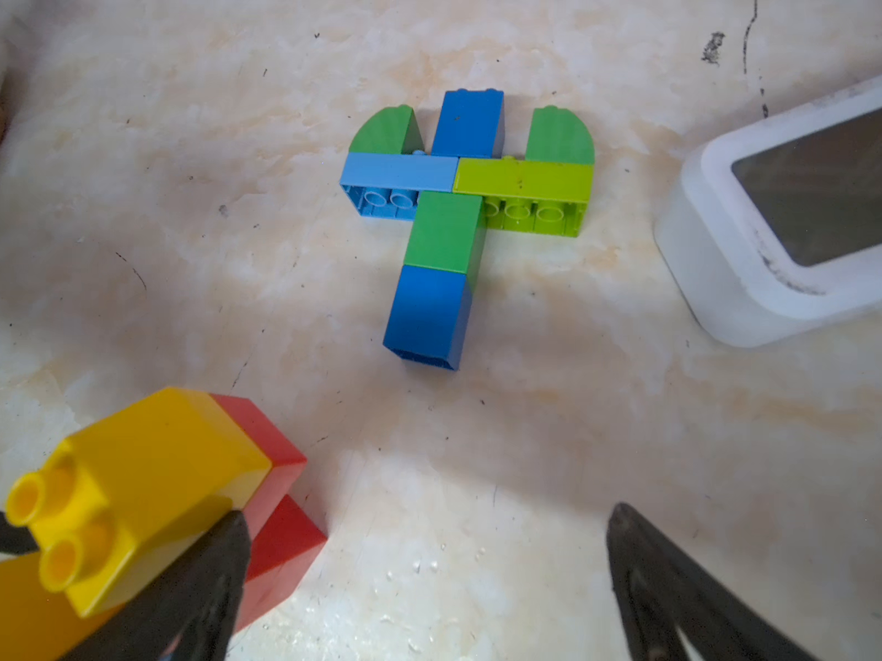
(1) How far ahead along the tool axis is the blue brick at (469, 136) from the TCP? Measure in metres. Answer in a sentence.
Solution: Counting only the direction the gripper points, the blue brick at (469, 136) is ahead of the jaw tips by 0.148 metres.
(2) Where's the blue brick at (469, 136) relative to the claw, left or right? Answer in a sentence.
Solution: Aligning the TCP with the blue brick at (469, 136) requires a shift to the right.
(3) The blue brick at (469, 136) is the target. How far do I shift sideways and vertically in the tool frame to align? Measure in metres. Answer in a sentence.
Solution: To line the gripper up with the blue brick at (469, 136) in its own frame, it should move 0.023 metres right and 0.084 metres up.
